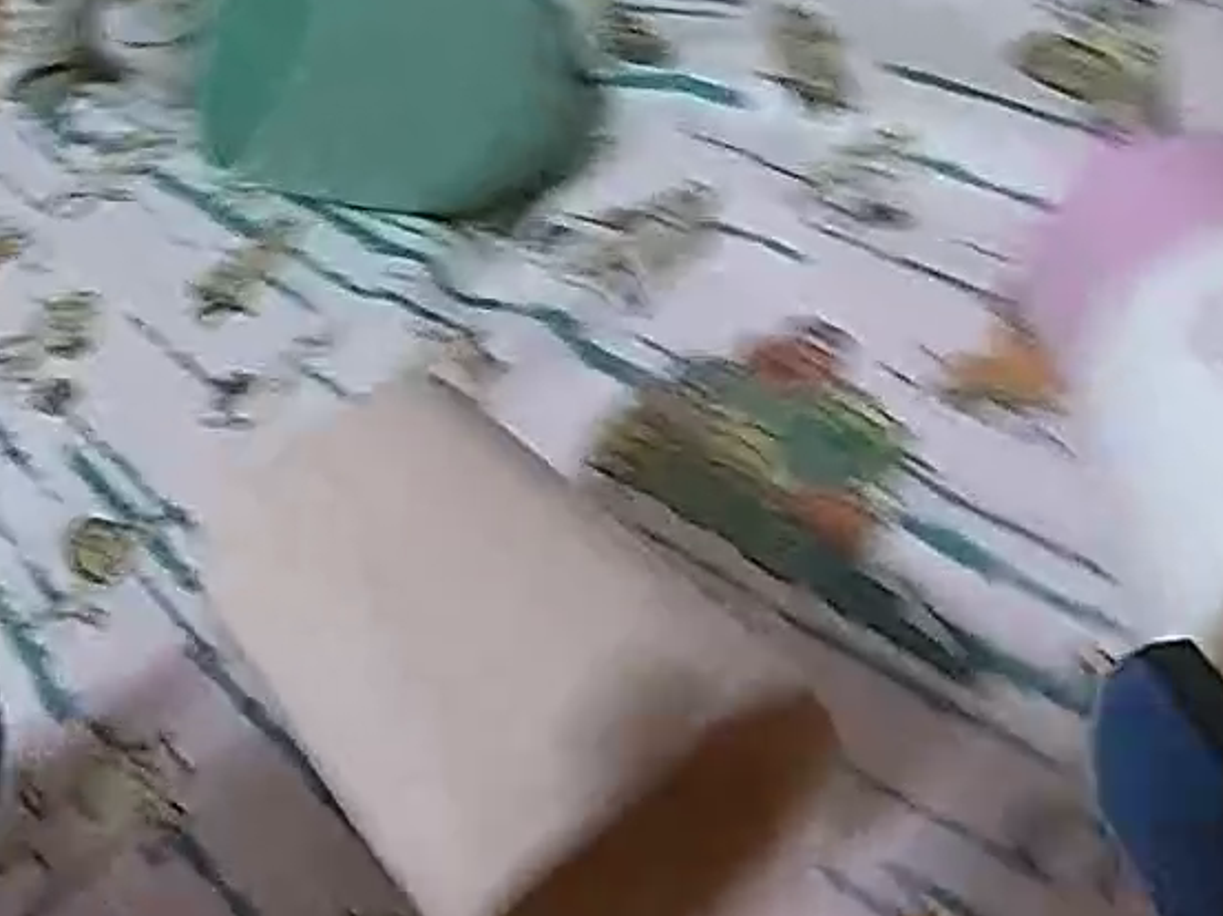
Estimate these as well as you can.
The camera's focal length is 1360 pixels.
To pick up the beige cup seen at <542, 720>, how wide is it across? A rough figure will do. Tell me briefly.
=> Best guess: 6 cm.
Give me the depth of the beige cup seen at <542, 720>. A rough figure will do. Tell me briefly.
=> About 18 cm from the camera.
